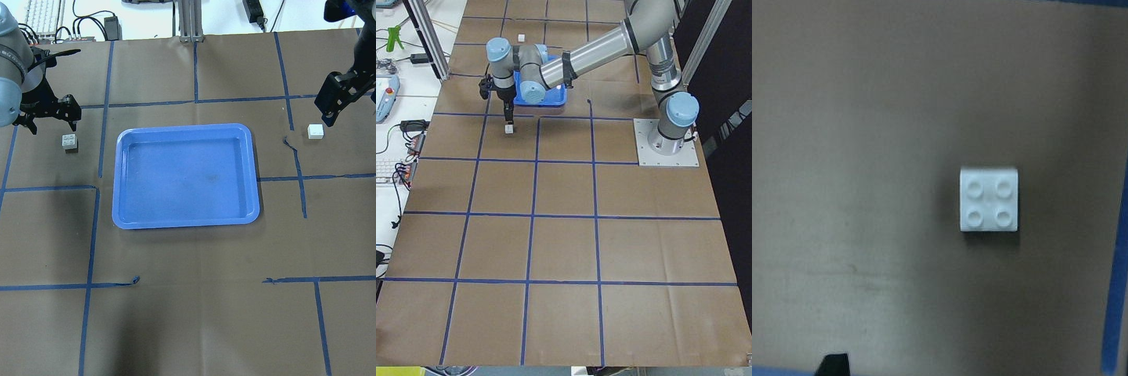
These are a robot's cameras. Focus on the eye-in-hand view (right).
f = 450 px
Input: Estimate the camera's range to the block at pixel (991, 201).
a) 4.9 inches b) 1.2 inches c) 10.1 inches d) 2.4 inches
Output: c)
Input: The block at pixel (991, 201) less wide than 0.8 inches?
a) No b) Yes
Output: a)
